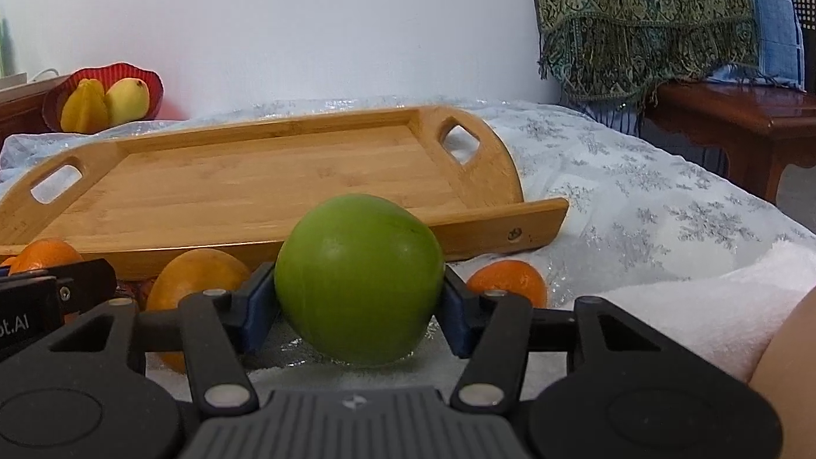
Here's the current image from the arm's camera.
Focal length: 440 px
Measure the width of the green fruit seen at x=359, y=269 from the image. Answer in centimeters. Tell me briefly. The width of the green fruit seen at x=359, y=269 is 4.5cm.
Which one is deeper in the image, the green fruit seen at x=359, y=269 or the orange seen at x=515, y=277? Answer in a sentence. Out of the orange seen at x=515, y=277 and the green fruit seen at x=359, y=269, the one further from the camera is the orange.
